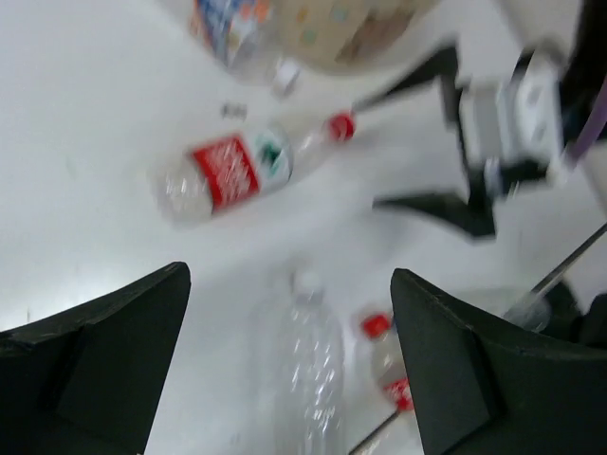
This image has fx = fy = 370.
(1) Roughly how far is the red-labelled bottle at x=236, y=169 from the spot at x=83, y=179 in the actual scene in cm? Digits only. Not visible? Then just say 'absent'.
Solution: 14.3
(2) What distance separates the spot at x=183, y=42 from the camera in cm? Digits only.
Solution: 40.9
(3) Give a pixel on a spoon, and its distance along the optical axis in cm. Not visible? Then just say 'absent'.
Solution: absent
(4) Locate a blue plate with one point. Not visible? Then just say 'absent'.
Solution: absent
